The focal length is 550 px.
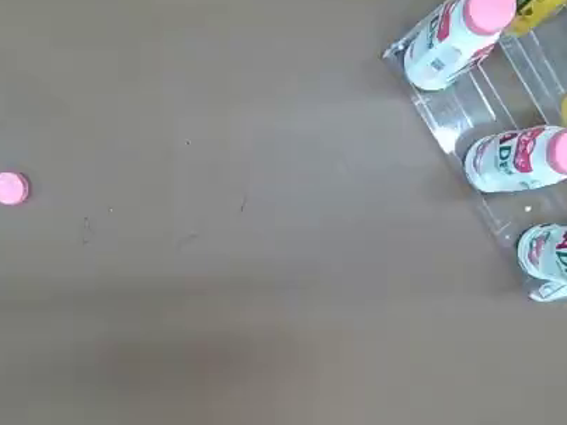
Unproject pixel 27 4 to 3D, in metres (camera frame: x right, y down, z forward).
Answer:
(-0.304, -0.246, 0.656)

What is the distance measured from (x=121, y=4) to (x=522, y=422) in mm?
714

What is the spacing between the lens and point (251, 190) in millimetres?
665

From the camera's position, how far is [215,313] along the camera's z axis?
0.669 m

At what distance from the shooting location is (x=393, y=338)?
0.671 meters

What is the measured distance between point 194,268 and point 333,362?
0.210 meters

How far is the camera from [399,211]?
666 mm

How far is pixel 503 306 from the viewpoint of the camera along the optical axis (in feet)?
2.198

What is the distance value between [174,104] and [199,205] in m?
0.124

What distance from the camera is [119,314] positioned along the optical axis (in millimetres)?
668

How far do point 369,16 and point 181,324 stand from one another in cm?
43.6

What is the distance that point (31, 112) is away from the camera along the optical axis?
66.0 centimetres

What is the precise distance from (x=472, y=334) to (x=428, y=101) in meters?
0.291

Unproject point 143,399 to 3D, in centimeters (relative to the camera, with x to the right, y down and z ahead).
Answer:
(-17.7, 23.7, 67.1)

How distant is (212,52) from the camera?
66.0 cm

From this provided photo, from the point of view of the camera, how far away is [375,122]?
663mm

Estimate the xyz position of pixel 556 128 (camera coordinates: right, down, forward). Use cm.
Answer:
(24.3, -7.4, 49.1)

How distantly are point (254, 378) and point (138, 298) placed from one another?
0.177 m
